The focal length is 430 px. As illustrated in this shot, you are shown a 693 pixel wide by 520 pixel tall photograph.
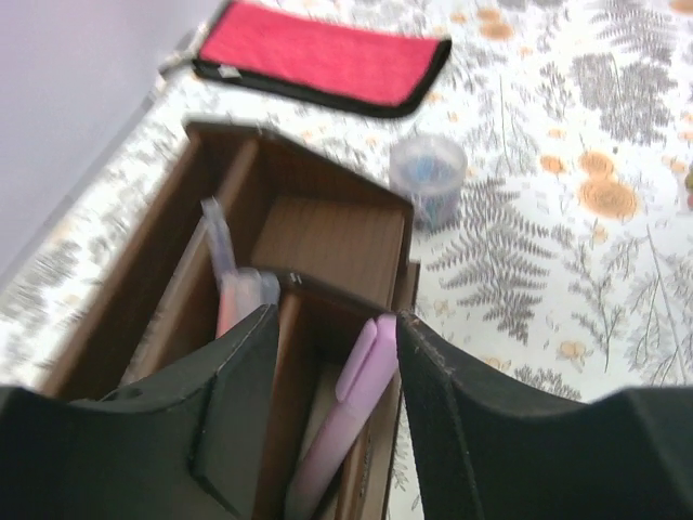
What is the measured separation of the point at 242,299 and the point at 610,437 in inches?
6.13

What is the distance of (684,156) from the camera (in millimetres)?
379

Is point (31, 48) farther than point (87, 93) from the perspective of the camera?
No

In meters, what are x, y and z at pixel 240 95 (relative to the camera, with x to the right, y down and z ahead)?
(-0.110, -0.191, 0.480)

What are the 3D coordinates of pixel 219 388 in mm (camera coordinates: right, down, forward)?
(-23, 24, 83)

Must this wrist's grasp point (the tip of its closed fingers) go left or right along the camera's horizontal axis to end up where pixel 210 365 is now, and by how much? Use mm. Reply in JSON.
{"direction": "left", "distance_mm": 26}

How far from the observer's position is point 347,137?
42.6cm

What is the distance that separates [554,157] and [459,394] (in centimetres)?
38.4

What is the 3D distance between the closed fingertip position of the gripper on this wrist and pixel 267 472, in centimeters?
8.6

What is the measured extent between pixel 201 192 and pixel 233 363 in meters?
0.168

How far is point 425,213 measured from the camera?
338 millimetres

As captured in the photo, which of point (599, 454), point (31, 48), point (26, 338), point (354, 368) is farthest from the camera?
point (31, 48)

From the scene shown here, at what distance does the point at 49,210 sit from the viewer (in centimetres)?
41.1

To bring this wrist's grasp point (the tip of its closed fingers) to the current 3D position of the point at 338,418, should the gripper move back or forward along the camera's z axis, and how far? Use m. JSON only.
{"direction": "forward", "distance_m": 0.051}

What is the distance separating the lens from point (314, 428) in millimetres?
255

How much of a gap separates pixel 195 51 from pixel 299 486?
0.513 m

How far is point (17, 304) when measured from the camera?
342 millimetres

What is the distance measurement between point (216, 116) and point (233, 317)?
0.347 meters

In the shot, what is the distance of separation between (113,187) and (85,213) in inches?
1.43

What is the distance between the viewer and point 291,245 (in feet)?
0.801

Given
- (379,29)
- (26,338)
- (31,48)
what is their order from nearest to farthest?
(26,338) < (31,48) < (379,29)

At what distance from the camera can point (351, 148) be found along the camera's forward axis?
0.416 m

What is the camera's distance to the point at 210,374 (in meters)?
0.086

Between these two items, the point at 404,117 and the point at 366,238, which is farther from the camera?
the point at 404,117

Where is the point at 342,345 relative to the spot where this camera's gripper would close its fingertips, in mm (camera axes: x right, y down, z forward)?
(4, 28, 90)

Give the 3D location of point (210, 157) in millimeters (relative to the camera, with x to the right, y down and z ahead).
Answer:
(-73, -61, 244)
